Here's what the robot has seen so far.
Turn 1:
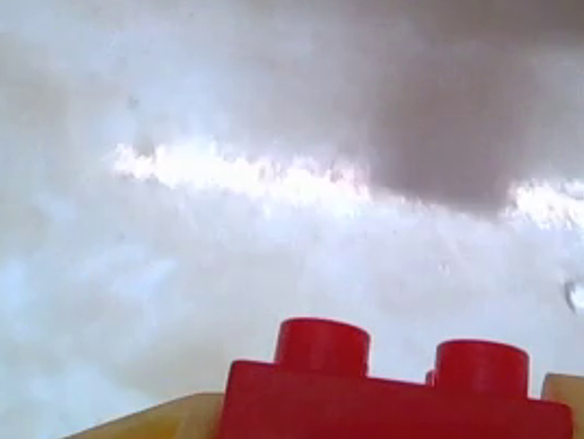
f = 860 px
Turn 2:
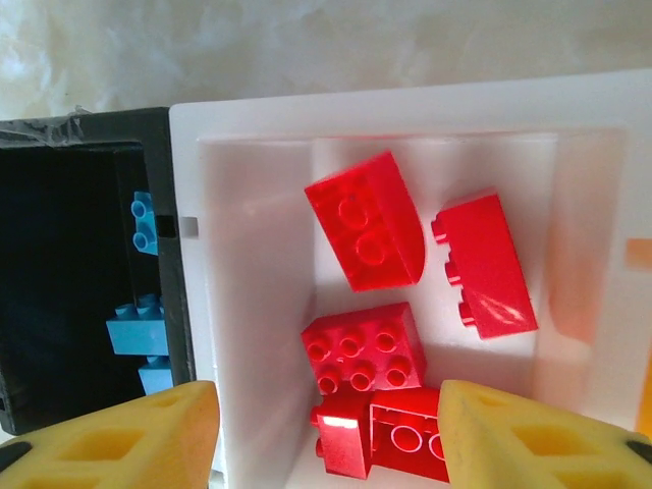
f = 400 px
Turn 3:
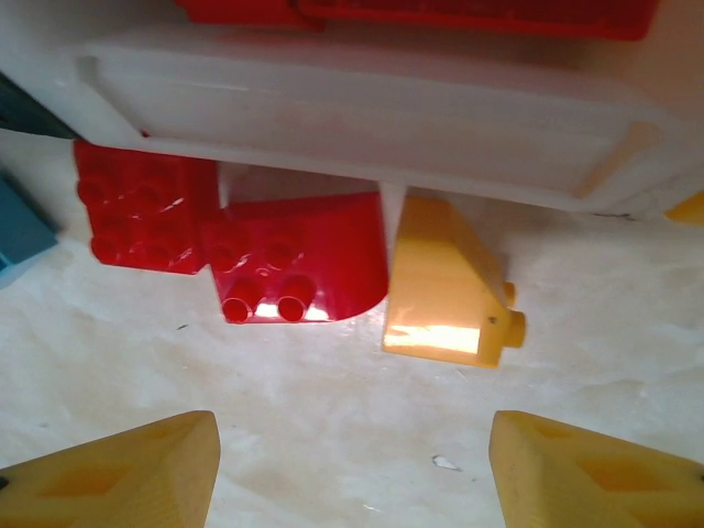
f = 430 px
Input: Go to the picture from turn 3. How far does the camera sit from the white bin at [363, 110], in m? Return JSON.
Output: {"result_m": 0.074}
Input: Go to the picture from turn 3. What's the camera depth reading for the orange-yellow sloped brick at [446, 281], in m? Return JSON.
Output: {"result_m": 0.097}
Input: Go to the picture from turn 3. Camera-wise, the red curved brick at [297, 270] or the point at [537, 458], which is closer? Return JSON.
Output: {"result": "point at [537, 458]"}
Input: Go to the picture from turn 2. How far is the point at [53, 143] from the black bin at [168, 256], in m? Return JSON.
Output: {"result_m": 0.058}
